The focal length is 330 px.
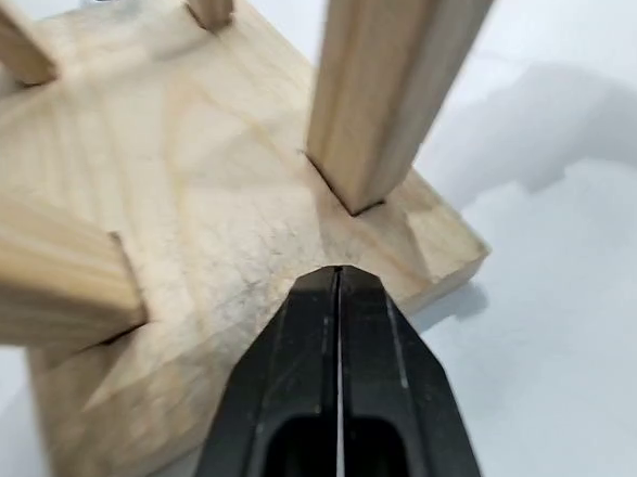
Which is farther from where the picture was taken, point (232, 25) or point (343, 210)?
point (232, 25)

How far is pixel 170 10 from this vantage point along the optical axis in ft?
0.690

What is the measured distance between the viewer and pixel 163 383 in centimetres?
9.2

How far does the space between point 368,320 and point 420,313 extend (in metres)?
0.050

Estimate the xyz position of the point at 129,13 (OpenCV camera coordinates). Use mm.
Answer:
(-112, -134, 208)

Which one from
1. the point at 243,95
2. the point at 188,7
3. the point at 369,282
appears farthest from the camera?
the point at 188,7

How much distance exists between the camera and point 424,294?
0.343 ft

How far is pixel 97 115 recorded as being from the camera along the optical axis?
0.500ft

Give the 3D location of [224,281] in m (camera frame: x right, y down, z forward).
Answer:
(-0.030, 0.014, 0.107)

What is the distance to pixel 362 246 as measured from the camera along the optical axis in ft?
0.364

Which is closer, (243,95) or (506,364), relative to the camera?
(506,364)

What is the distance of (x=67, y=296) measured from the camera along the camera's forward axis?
0.075 m

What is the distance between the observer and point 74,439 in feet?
0.284

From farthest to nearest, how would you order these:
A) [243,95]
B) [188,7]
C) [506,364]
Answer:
[188,7] > [243,95] > [506,364]

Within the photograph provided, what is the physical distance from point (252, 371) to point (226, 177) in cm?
8.9

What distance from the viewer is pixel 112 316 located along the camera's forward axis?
8.6cm

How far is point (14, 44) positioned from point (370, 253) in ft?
0.603

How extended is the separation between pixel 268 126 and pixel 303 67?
0.040 m

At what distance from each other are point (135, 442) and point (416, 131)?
0.374ft

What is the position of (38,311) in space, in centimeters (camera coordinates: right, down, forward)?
(-5.9, 1.6, 7.2)

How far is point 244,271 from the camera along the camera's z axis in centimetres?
10.9

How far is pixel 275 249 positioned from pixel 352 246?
26 millimetres

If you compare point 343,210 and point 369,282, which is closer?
point 369,282
